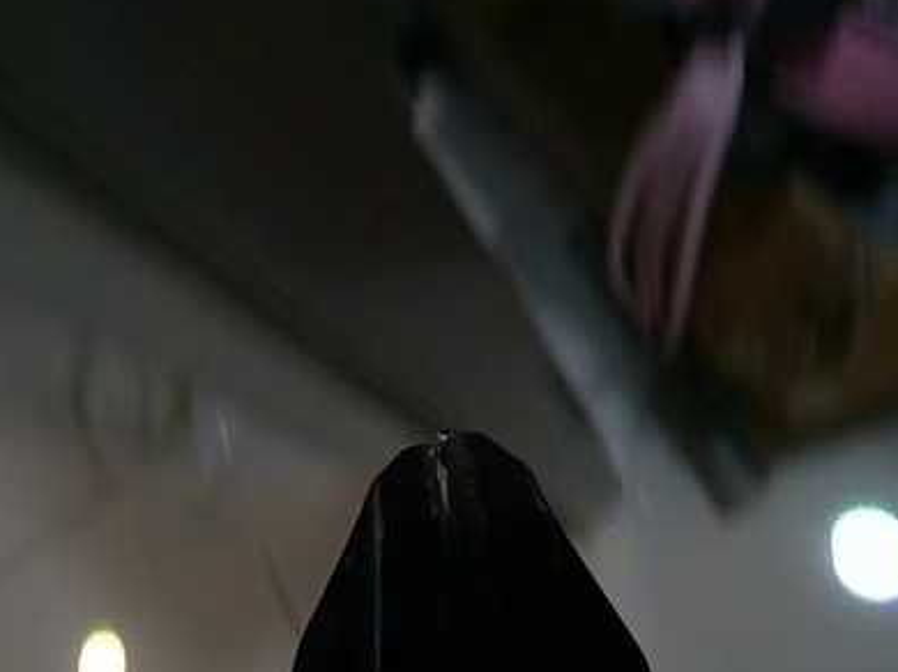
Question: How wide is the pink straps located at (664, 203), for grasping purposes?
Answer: roughly 4.6 cm

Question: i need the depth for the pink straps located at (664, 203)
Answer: roughly 45.7 cm

